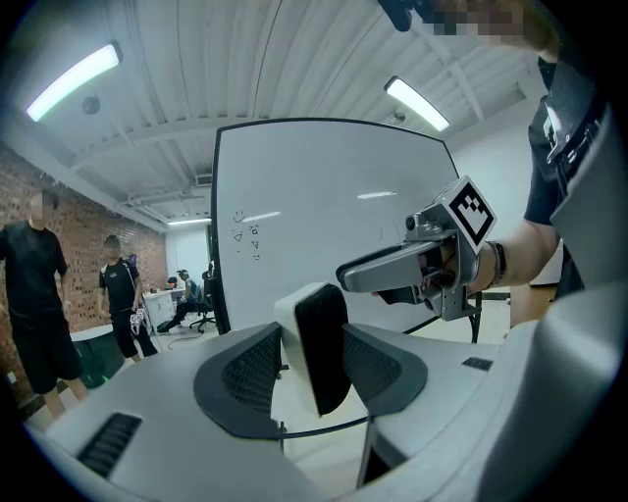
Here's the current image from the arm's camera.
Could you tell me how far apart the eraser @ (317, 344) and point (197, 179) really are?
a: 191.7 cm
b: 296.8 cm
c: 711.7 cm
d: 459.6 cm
b
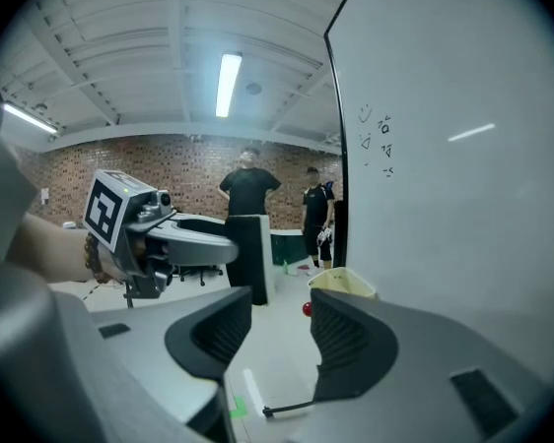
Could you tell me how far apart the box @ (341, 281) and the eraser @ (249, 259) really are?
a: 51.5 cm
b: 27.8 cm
b
